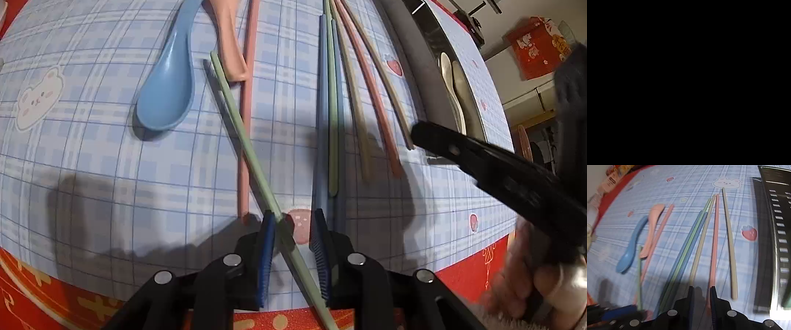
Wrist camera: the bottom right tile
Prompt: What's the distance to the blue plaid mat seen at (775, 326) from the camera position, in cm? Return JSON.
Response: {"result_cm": 5.2}

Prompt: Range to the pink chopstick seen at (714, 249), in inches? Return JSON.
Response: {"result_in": 7.3}

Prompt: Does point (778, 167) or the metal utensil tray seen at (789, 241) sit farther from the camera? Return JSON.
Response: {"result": "point (778, 167)"}

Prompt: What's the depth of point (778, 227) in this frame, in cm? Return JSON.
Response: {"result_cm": 16.4}

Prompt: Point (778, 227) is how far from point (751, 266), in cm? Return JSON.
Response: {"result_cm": 8.6}

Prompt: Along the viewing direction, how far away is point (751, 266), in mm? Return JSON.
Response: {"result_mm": 155}

